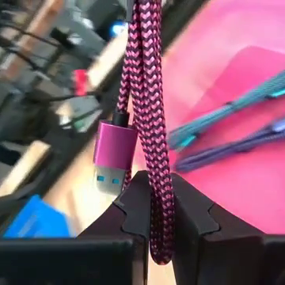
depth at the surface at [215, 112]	0.260 meters
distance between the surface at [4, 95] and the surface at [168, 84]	0.229 meters
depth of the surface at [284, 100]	0.237 meters
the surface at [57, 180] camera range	0.454 meters
